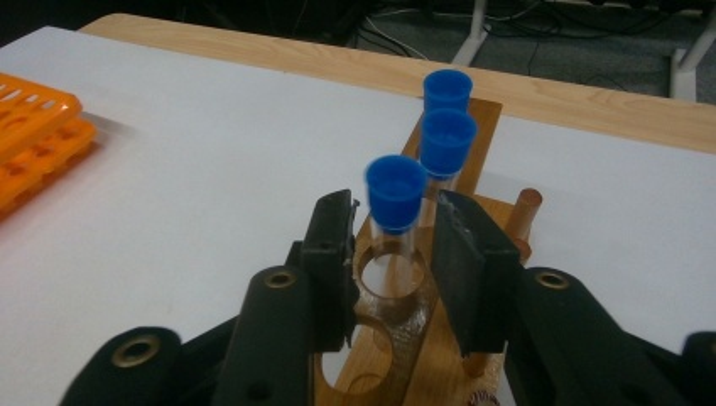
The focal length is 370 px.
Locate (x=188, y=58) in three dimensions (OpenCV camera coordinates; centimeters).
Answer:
(-19.2, -16.3, 41.4)

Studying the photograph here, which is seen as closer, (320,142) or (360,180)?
(360,180)

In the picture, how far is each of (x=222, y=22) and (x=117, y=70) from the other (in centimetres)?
119.9

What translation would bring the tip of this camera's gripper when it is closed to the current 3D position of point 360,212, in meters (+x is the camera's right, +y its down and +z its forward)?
(-0.007, 0.000, 0.140)

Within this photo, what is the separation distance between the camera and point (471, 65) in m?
1.486

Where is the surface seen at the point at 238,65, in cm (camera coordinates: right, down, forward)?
(-12.8, -14.8, 39.5)

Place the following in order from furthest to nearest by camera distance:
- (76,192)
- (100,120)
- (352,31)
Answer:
(352,31), (100,120), (76,192)

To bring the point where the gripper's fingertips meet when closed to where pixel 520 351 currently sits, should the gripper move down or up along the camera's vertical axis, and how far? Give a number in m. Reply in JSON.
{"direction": "down", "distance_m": 0.022}

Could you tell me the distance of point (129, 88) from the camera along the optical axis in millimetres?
382

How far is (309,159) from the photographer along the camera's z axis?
11.41 inches

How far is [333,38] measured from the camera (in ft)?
5.300

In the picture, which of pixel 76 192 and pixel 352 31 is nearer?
pixel 76 192

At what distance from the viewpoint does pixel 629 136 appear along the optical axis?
0.304m

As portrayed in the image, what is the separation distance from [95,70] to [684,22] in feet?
6.923

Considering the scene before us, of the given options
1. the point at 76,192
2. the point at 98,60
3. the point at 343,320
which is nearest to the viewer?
the point at 343,320

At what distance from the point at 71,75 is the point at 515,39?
5.381 feet

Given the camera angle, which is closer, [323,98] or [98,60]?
[323,98]

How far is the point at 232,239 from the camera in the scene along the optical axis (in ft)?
0.808

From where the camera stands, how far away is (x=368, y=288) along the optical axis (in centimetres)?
10.0

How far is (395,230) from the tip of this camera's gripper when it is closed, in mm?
26

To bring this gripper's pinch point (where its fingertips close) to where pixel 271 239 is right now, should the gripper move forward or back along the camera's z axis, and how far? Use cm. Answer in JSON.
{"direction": "forward", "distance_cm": 13.1}

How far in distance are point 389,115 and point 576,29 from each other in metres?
1.714

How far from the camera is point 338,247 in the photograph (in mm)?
75

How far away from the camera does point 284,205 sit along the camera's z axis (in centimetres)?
26.1

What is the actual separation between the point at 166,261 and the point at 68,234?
0.284 feet

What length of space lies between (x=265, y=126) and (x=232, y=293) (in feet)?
0.522

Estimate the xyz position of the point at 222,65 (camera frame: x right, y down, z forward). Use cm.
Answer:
(-14.7, -14.9, 39.8)
